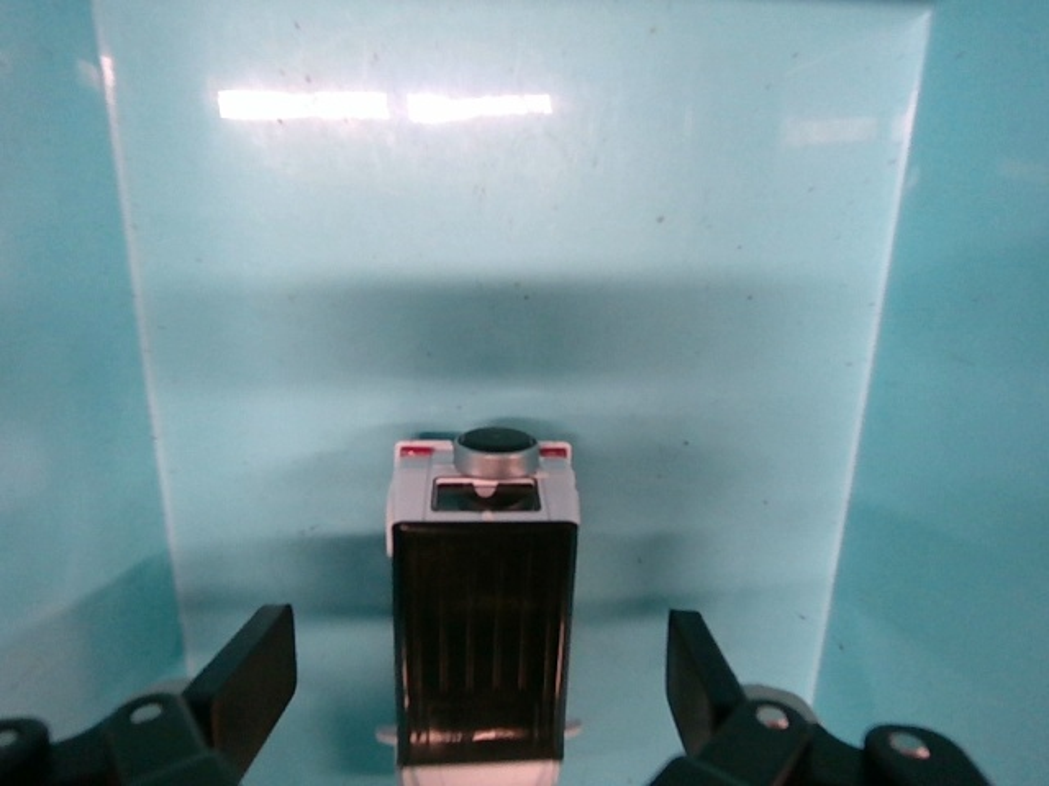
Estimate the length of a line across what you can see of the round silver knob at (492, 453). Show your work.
Physical size ~ 2.1 cm
Opposite edges: (454, 453), (538, 453)
Apparent size = 538 - 454 = 84 px
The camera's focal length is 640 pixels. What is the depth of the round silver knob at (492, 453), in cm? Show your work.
Distance from the camera = focal length * physical size / apparent size = 640 * 2.1 / 84 = 16.0 cm
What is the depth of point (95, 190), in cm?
15.3
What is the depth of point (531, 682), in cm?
15.7
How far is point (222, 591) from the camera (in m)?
0.195
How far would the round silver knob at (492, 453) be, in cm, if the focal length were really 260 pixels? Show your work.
Distance from the camera = focal length * physical size / apparent size = 260 * 2.1 / 84 = 6.5 cm
